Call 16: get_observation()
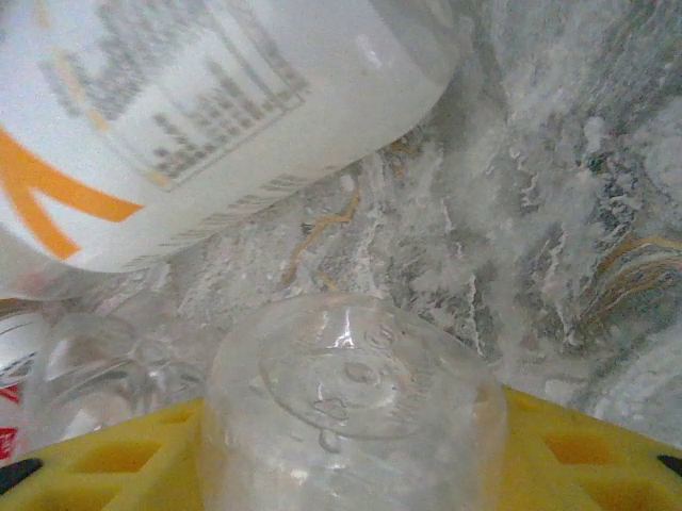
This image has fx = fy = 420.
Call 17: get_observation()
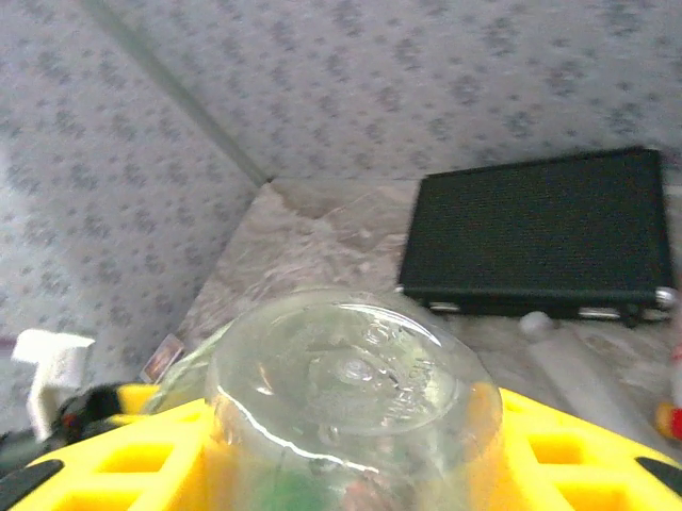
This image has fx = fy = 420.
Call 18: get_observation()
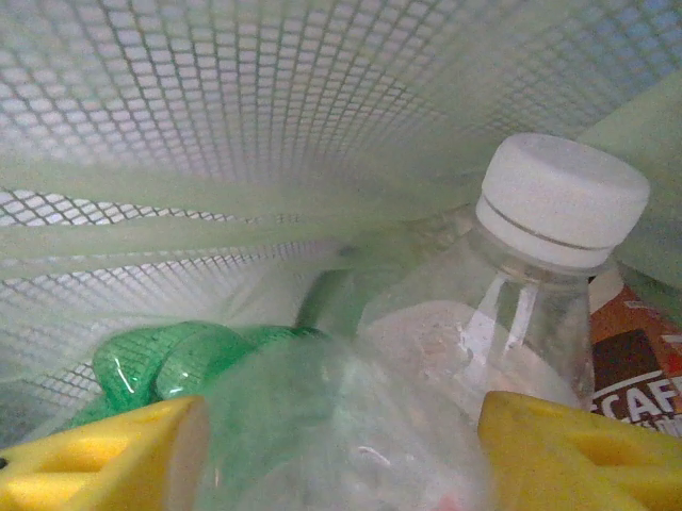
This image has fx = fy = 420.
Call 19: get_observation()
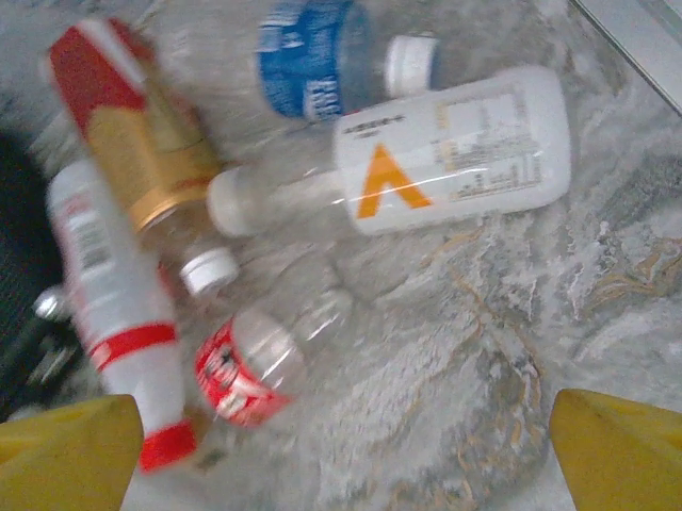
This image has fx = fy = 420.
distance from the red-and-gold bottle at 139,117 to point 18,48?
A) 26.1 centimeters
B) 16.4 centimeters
B)
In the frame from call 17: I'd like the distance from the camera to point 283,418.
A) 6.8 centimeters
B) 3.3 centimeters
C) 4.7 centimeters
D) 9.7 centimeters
A)
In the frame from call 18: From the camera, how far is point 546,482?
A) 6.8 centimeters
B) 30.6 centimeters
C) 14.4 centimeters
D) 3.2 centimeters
A)
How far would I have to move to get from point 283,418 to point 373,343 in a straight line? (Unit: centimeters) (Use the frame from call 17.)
2.6 centimeters
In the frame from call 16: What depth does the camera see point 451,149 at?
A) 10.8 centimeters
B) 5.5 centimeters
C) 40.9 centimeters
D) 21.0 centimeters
A)
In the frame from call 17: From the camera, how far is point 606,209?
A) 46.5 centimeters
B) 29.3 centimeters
A)
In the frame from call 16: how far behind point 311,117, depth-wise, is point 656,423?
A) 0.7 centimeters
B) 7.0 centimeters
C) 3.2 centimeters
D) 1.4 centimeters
C)
